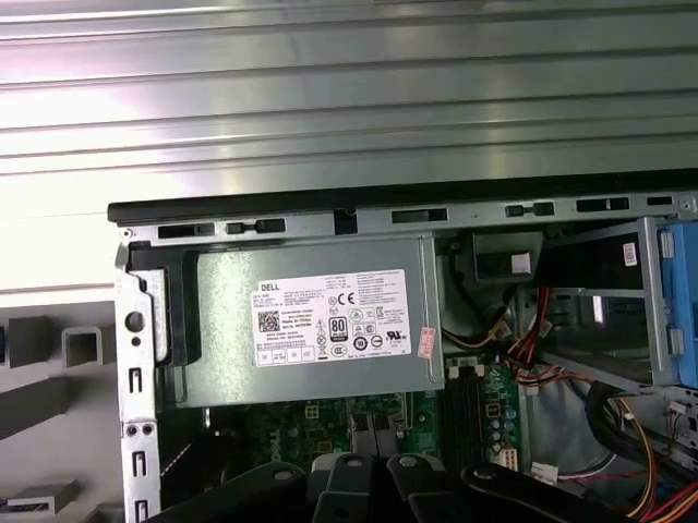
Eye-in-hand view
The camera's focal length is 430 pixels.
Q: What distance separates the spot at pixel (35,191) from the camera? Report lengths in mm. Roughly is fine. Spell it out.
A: three hundred seventy-one millimetres
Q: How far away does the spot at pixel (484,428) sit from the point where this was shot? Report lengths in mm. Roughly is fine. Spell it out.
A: three hundred forty-nine millimetres
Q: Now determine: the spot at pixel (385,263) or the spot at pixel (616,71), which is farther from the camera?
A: the spot at pixel (616,71)
